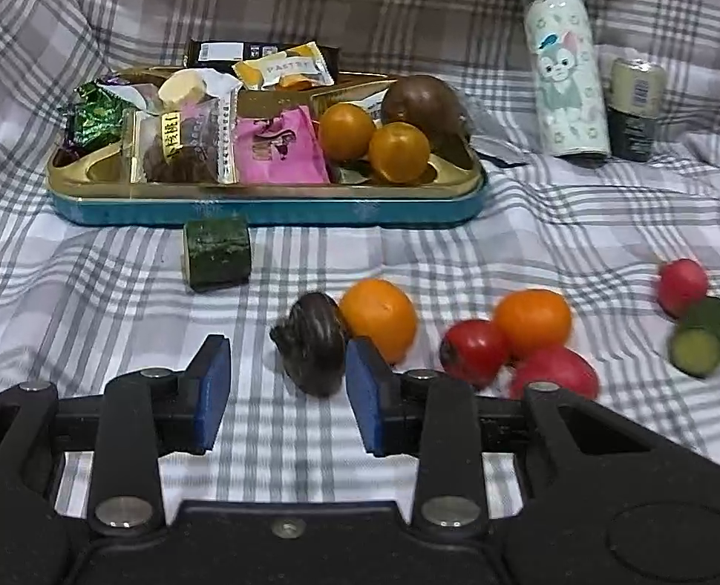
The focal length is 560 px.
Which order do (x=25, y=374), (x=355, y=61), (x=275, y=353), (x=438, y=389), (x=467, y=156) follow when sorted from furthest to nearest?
1. (x=355, y=61)
2. (x=467, y=156)
3. (x=275, y=353)
4. (x=25, y=374)
5. (x=438, y=389)

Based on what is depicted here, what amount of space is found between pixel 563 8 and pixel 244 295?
0.390 meters

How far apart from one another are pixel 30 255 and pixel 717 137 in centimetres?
64.0

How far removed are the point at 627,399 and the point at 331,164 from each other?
23.7 centimetres

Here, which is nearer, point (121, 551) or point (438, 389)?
point (121, 551)

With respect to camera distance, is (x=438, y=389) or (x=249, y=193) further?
(x=249, y=193)

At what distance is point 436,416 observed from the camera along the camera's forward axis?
0.094 meters

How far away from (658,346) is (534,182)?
18.2 centimetres

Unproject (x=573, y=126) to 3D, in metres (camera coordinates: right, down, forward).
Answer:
(0.190, -0.138, 0.444)

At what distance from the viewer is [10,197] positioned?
1.083 ft

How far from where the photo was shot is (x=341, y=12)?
482 mm

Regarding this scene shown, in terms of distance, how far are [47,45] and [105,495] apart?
0.454 meters

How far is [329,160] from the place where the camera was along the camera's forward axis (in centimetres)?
36.2

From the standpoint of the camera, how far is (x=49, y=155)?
36.7cm

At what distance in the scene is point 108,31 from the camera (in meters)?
0.435

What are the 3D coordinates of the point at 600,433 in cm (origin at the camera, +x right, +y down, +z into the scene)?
(4.2, 2.5, 8.8)

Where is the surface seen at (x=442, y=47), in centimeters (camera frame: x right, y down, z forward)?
(8.8, -24.2, 51.4)

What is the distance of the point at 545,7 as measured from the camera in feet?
1.465

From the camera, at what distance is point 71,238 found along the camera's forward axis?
315 mm

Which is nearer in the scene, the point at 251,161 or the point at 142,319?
the point at 142,319

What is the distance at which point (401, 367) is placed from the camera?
0.279 meters

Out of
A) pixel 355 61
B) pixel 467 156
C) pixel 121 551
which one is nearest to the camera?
pixel 121 551

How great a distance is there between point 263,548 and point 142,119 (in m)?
0.344
